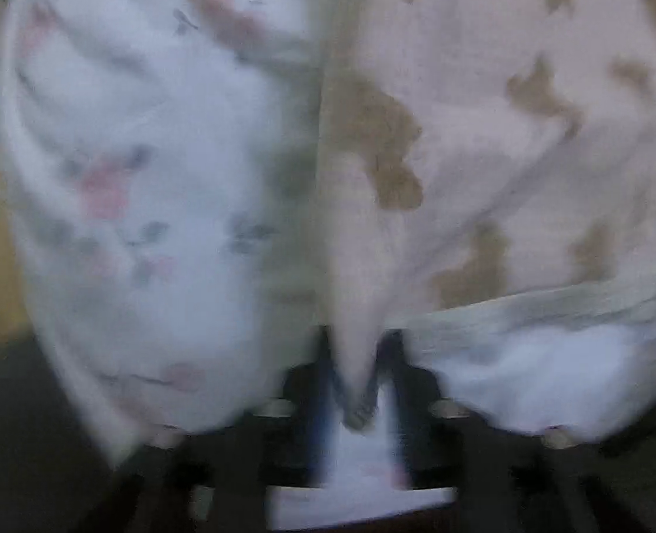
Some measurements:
Query: distance camera pixel column 122, row 267
Use a full sentence.
Result: In this image, the depth of pixel column 122, row 267 is roughly 12.2 cm.
Query: Which one is more in the foreground, pixel column 110, row 310 or pixel column 483, row 445? Use a full sentence.
Result: Comparing how far pixel column 110, row 310 and pixel column 483, row 445 are from the camera, the nearer is pixel column 483, row 445.
Query: Say the depth of pixel column 598, row 105. Use a full sentence.
Result: From the lens, pixel column 598, row 105 is about 12.8 cm away.
Query: What is the depth value of pixel column 121, row 243? Use a full sentence.
Result: From the look of it, pixel column 121, row 243 is 12.0 cm from the camera.
Query: distance camera pixel column 419, row 432
Tell me briefly.
Result: Pixel column 419, row 432 sits 7.4 cm from the camera.
Query: Is pixel column 538, row 110 less than 8 cm out from the lens? Reply YES or NO.
Result: NO.
